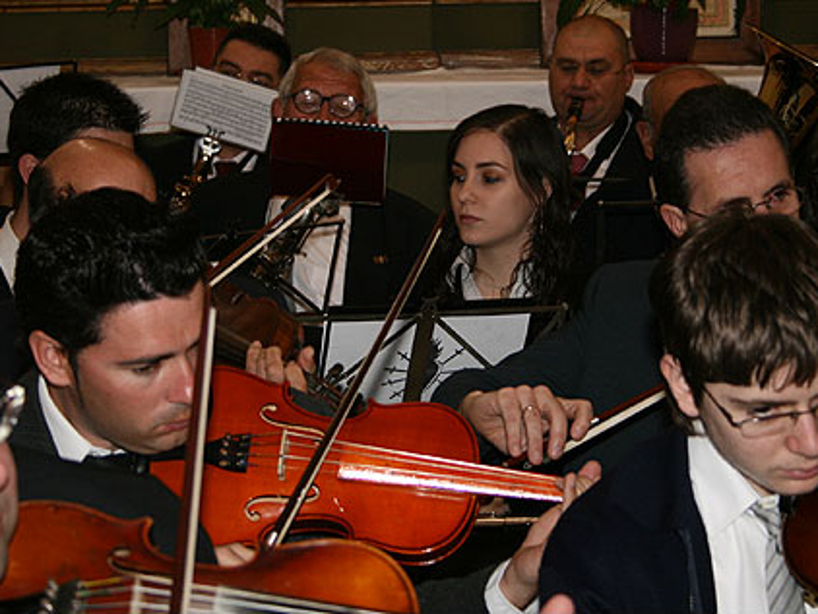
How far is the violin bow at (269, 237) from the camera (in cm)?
317.6
